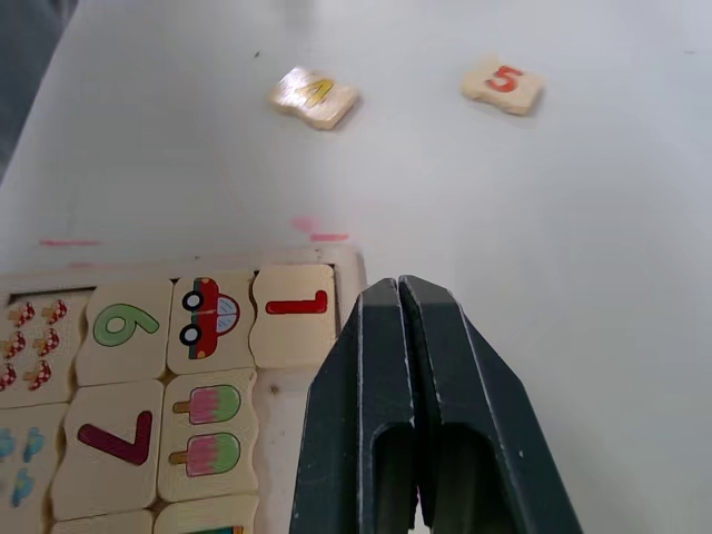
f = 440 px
What distance is the spot at (x=347, y=259) from the camera at? Tell me briefly.
Answer:
Looking through the camera, the spot at (x=347, y=259) is about 6.4 inches away.
What distance is the spot at (x=69, y=458) from the camera at? Tell me briefly.
Answer:
Looking through the camera, the spot at (x=69, y=458) is about 4.9 inches away.
What distance is the spot at (x=193, y=460) from the camera at? Tell me briefly.
Answer:
Looking through the camera, the spot at (x=193, y=460) is about 4.9 inches away.
What distance is the spot at (x=186, y=471) from the camera at? Tell me briefly.
Answer:
Looking through the camera, the spot at (x=186, y=471) is about 4.9 inches away.
What distance is the spot at (x=399, y=382) from the camera at? Tell me briefly.
Answer:
Looking through the camera, the spot at (x=399, y=382) is about 2.5 inches away.
